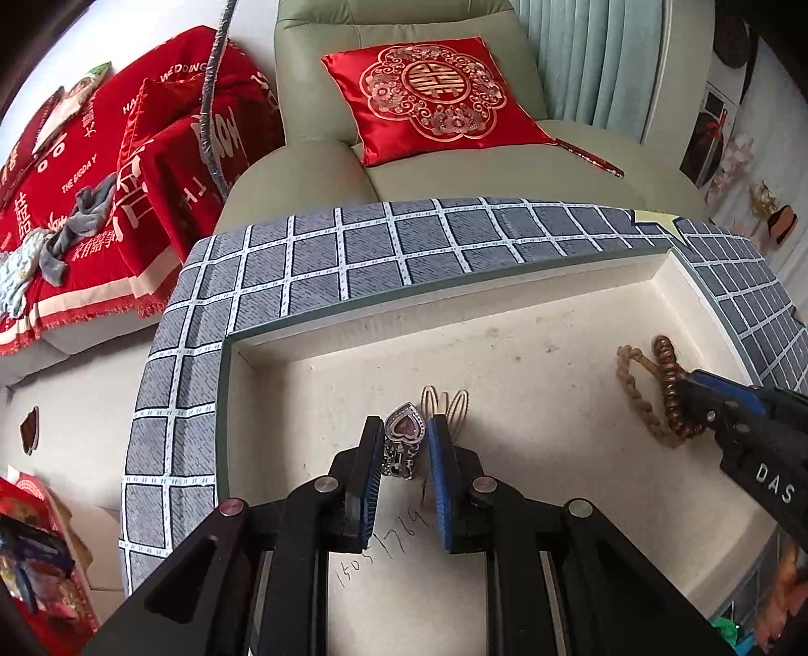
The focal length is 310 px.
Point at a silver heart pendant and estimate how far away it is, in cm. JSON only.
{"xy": [404, 429], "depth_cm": 13.1}
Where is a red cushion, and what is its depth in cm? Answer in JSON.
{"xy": [434, 96], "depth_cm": 47.5}
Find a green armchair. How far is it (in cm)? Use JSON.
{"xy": [404, 167], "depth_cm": 49.3}
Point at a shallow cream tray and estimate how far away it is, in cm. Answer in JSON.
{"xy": [505, 302], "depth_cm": 16.3}
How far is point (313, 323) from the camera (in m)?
0.141
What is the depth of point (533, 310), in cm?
16.9
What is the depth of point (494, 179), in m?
0.439
